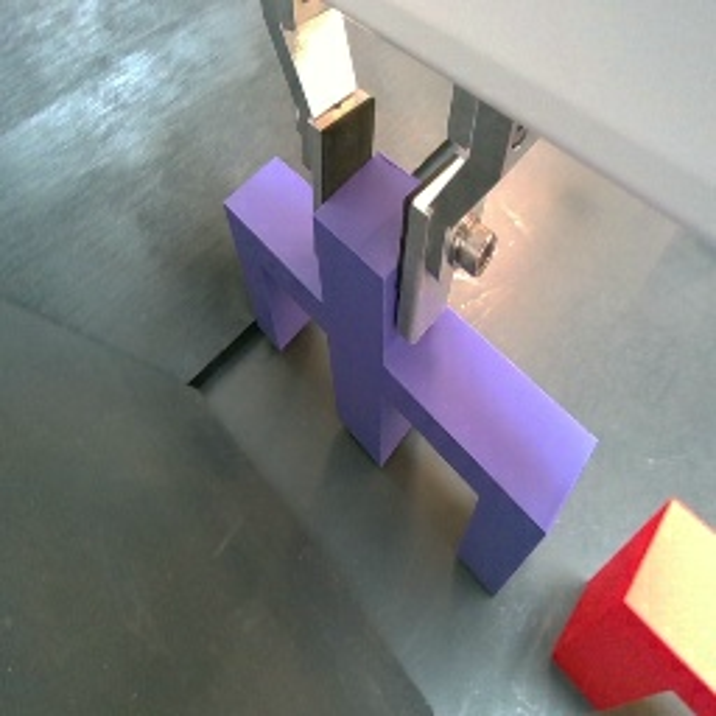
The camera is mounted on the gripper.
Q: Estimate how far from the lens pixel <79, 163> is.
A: Close to 21.0 centimeters.
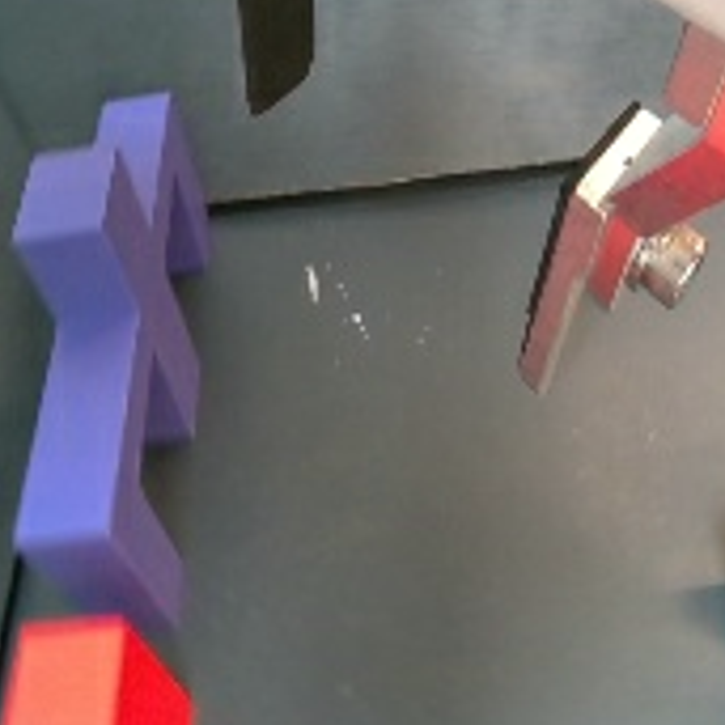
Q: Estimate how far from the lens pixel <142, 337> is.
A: Close to 23.6 centimeters.
